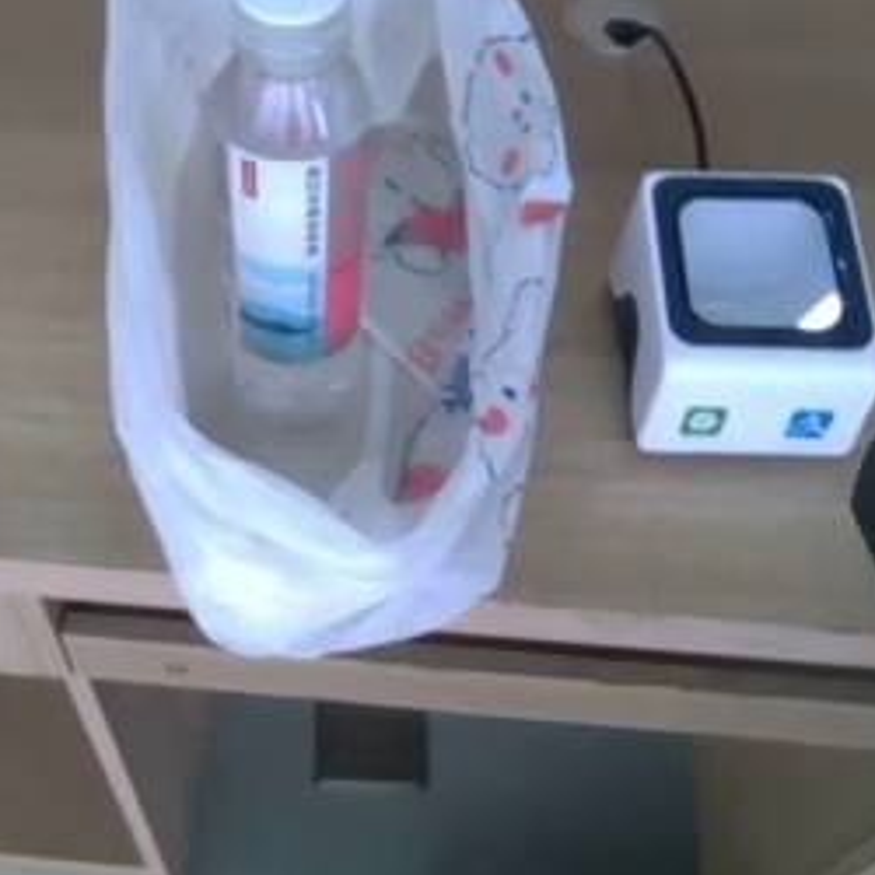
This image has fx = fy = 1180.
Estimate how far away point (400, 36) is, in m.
0.57
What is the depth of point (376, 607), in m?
0.42
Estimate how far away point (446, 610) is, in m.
0.44
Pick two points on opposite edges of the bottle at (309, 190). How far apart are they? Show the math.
Real size ≈ 5.0 cm
Endpoints: (225, 190), (365, 190)
Apparent size = 365 - 225 = 140 px
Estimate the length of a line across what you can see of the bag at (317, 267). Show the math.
Real size ≈ 16.9 cm
Endpoints: (110, 267), (554, 267)
Apparent size = 554 - 110 = 444 px
